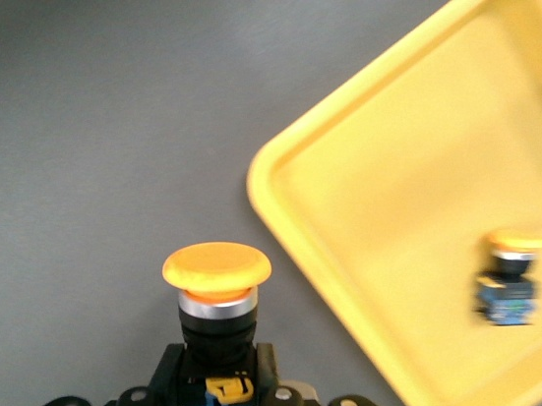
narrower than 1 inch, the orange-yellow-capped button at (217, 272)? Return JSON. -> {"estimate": false}
